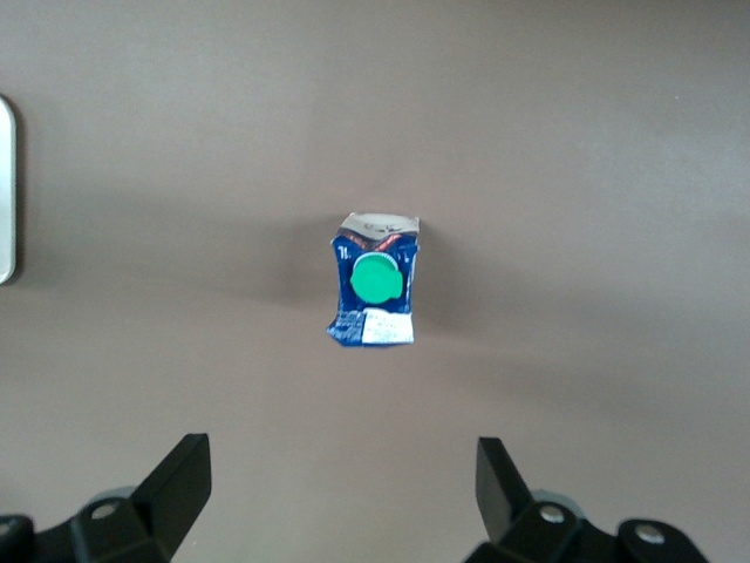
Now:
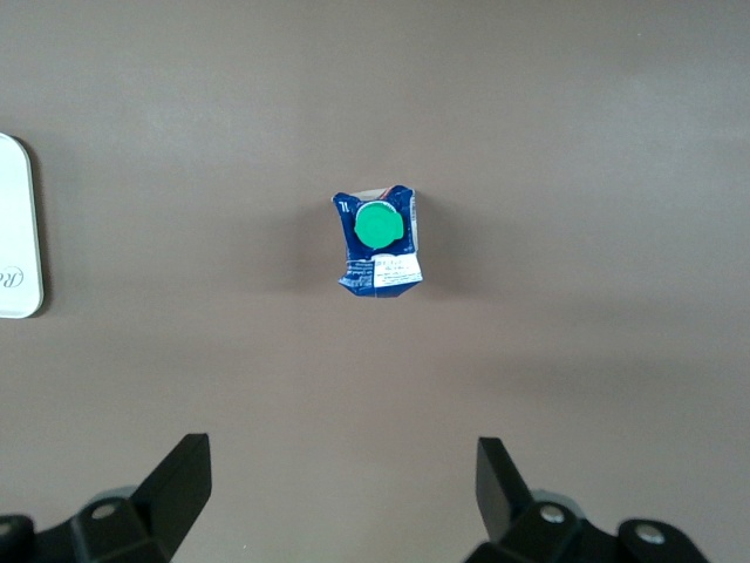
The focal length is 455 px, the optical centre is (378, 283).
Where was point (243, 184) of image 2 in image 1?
[241, 184]
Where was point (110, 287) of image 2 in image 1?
[88, 268]
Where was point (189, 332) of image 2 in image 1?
[165, 326]
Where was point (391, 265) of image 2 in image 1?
[384, 322]
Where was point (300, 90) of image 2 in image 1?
[315, 96]
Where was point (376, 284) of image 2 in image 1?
[365, 338]
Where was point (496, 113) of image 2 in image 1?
[516, 153]
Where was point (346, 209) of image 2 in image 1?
[345, 255]
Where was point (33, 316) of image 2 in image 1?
[2, 284]
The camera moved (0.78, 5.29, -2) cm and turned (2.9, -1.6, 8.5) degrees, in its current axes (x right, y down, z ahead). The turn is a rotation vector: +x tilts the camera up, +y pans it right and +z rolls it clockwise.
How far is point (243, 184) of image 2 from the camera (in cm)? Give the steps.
Same point in image 1: (241, 184)
Lens distortion: small
Without the rotation = (241, 184) rotated by (-2.9, 1.6, -8.5) degrees = (245, 228)
Parallax in y = 228 - 184 = 44 px
Pixels from centre = 228 - 283 = -55 px
Depth = (focal length · move down - pixels from centre · move ahead) / parallax = (455 · 5.29 - (-55) · (-2)) / 44 = (2406.95 - 110) / 44 = 2296.95 / 44 = 52.2 cm
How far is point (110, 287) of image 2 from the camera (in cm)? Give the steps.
Same point in image 1: (88, 268)
Lens distortion: small
Without the rotation = (88, 268) rotated by (-2.9, 1.6, -8.5) degrees = (108, 332)
Parallax in y = 332 - 287 = 45 px
Pixels from centre = 332 - 283 = 49 px
Depth = (focal length · move down - pixels from centre · move ahead) / parallax = (455 · 5.29 - 49 · (-2)) / 45 = (2406.95 - (-98)) / 45 = 2504.95 / 45 = 55.7 cm
